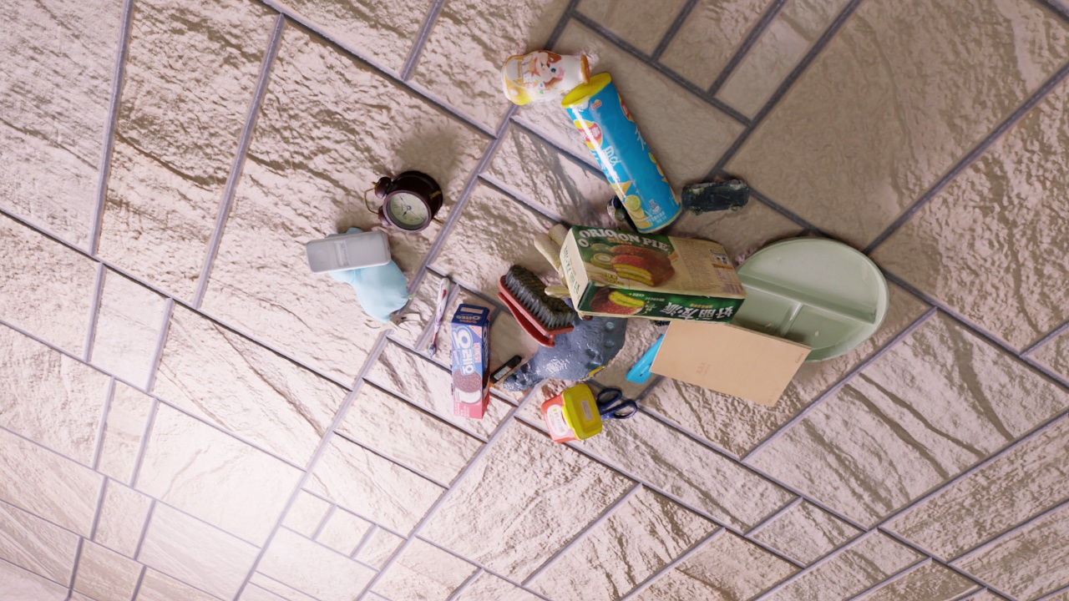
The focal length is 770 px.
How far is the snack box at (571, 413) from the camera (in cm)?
133.2
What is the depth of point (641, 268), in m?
1.019
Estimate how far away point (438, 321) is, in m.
1.299
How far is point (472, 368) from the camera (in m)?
1.288
